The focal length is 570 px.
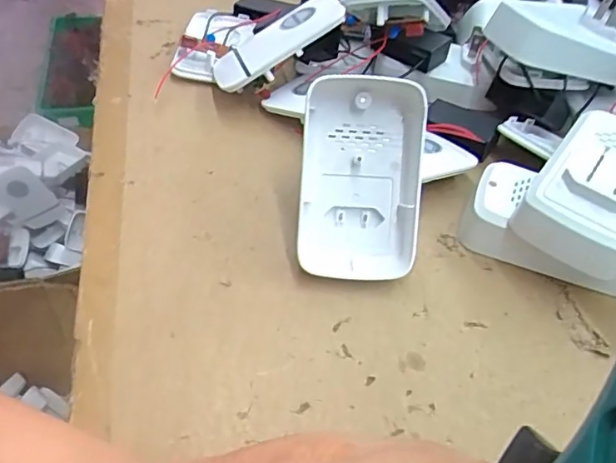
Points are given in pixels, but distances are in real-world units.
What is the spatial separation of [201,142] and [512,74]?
0.204 meters

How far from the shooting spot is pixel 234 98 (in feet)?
1.287

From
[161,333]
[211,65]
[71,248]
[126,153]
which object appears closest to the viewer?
[161,333]

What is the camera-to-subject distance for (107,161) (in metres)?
0.335

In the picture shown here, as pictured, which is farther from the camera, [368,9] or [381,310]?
[368,9]

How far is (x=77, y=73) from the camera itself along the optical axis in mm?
1627

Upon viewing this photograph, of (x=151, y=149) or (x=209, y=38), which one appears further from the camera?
(x=209, y=38)

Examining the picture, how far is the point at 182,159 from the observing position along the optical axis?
34.7cm

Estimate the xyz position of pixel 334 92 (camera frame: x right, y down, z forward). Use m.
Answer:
(0.013, -0.068, 0.277)

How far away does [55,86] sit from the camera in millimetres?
1648

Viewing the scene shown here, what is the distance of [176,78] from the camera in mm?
405

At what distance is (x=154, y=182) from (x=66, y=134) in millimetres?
655

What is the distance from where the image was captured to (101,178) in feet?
1.080

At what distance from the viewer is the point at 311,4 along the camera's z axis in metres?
0.377

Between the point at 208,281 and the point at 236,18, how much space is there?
26.3 cm

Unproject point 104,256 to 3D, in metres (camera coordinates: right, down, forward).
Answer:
(-0.102, 0.013, 0.285)

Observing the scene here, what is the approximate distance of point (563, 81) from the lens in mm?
353

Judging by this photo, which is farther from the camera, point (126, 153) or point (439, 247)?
point (126, 153)

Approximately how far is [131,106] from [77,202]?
50.0 cm

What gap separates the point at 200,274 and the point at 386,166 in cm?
10.8

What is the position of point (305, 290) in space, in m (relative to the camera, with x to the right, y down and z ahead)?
(-0.001, 0.029, 0.279)

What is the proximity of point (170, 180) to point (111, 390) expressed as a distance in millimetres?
135

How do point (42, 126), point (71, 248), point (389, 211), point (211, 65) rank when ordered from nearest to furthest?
point (389, 211), point (211, 65), point (71, 248), point (42, 126)
